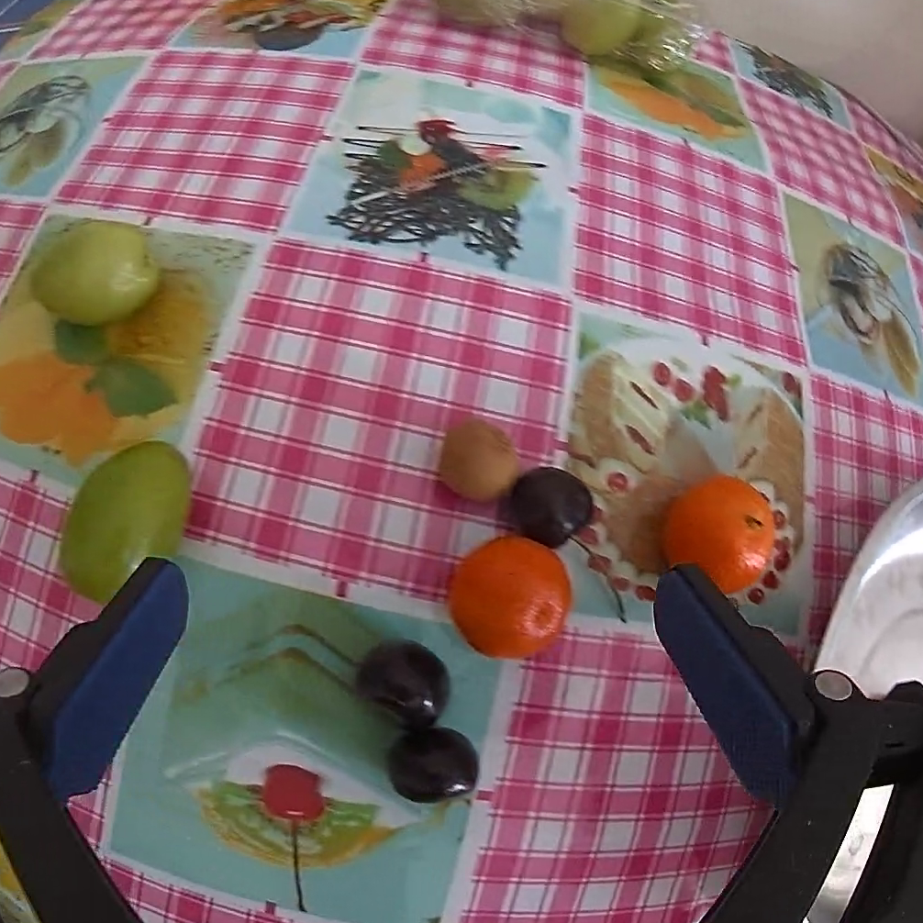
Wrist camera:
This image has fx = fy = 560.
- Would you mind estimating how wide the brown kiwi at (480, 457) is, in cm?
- 2.5 cm.
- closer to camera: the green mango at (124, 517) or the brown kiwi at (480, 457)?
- The green mango.
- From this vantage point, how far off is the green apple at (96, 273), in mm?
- 171 mm.
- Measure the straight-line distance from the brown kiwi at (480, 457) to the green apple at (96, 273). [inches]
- 5.7 in.
